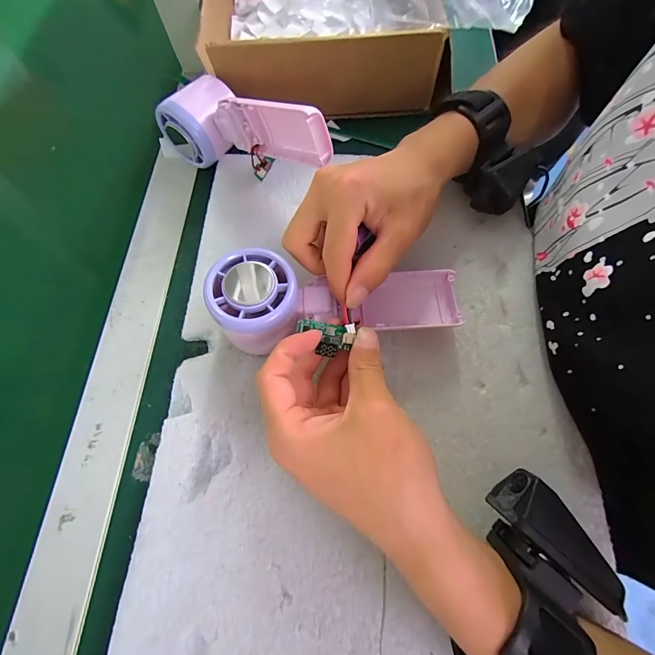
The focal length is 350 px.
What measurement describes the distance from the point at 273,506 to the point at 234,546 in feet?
0.097

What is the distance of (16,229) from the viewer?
611 mm

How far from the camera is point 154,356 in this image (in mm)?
269

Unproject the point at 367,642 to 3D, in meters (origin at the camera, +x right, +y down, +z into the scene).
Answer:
(0.023, 0.170, 0.196)

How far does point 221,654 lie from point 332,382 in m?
0.154

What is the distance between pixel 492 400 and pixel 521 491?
6.5cm

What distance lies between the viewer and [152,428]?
250 millimetres

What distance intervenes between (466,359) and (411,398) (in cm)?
4.9

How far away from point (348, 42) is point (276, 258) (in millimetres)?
196

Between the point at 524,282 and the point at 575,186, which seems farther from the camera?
the point at 524,282

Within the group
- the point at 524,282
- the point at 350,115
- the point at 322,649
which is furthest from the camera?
the point at 350,115

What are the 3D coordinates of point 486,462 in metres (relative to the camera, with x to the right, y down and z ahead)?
(0.103, 0.086, 0.223)

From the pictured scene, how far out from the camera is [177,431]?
9.38 inches

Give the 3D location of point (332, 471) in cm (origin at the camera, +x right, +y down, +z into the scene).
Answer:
(0.3, 6.6, 16.4)

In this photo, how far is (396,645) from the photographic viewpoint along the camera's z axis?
194 millimetres

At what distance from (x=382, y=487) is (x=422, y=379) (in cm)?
10.4

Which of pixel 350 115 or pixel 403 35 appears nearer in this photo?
pixel 403 35

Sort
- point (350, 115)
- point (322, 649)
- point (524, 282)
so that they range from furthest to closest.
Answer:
1. point (350, 115)
2. point (524, 282)
3. point (322, 649)

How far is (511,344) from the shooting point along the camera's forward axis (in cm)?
24.6

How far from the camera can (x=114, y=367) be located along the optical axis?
10.43 inches

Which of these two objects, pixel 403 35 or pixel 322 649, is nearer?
pixel 322 649

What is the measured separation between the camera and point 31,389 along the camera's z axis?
711 mm

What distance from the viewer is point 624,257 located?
0.613ft
